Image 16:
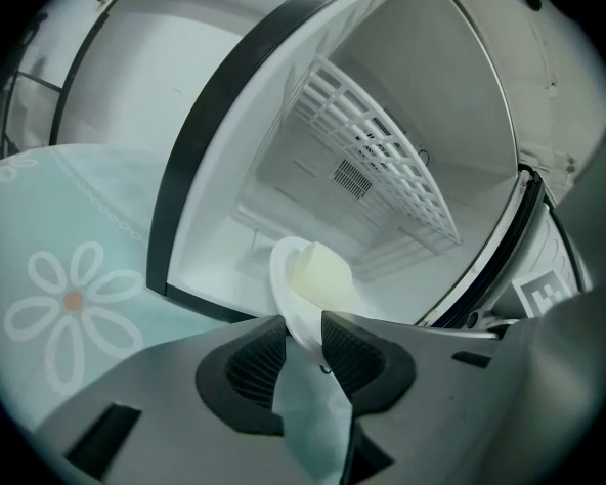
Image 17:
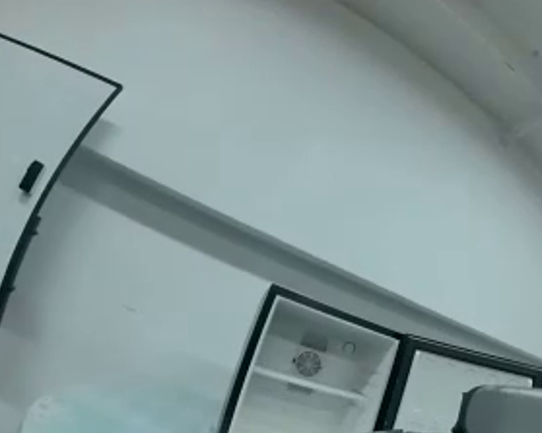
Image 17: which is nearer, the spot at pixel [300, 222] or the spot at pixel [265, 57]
Pretty sure it's the spot at pixel [300, 222].
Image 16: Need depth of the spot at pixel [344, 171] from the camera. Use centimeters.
It's roughly 28.4 cm from the lens.
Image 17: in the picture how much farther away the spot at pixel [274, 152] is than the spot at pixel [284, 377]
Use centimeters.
About 69.7 cm.
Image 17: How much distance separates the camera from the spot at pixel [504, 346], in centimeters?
Maybe 125.5 cm.
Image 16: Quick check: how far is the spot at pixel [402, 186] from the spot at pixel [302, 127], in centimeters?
Straight line: 19.6 cm.
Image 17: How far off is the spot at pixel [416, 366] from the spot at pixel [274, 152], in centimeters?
It comes to 109.3 cm.
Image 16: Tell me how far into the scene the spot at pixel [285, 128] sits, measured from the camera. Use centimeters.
Approximately 22.3 cm.
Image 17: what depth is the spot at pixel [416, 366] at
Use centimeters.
Roughly 63.4 cm.
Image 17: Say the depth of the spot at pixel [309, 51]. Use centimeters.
Roughly 164.9 cm.
